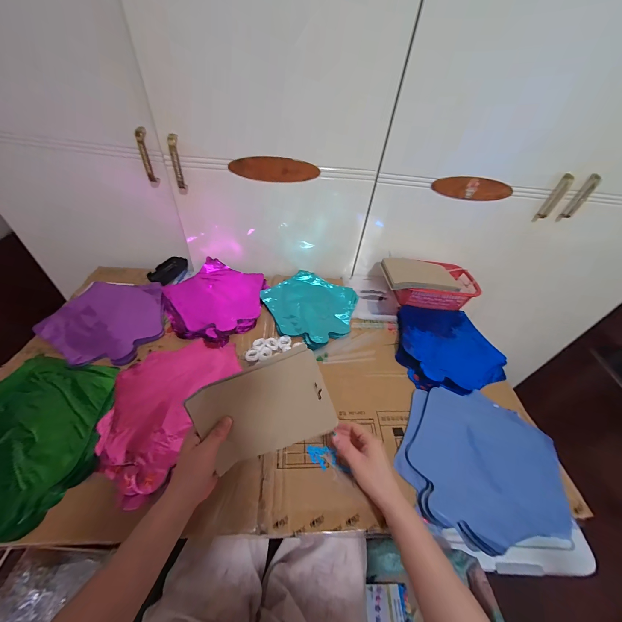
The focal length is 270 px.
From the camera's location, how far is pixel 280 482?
1.337 feet

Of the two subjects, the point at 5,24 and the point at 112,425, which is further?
the point at 5,24

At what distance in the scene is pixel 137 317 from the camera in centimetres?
58.4

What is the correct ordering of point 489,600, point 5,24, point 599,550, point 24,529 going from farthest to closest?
point 599,550 → point 5,24 → point 489,600 → point 24,529

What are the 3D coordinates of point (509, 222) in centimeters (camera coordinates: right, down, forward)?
(50.0, -22.4, 67.5)

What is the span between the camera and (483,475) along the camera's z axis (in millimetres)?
437

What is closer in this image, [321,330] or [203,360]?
[203,360]

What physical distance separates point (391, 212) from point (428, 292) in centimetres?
22.3

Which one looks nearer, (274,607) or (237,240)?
(274,607)

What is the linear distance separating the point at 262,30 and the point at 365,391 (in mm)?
717

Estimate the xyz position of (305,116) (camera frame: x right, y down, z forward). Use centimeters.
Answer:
(-1.3, -43.5, 59.8)

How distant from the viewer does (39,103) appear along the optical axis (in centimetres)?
73.2

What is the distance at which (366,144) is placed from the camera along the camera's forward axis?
0.634 m

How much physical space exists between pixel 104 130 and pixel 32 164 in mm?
274

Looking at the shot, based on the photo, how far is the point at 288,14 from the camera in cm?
50.2

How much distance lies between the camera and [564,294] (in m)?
1.048

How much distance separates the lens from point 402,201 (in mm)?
651

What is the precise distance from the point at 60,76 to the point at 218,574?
50.62 inches

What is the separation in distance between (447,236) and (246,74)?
586 millimetres

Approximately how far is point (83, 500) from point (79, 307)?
38.4 cm

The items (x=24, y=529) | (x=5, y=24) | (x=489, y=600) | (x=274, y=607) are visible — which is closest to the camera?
(x=24, y=529)

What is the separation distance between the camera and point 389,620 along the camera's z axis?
59.5 cm

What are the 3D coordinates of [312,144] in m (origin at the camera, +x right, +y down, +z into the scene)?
(0.005, -0.392, 0.629)
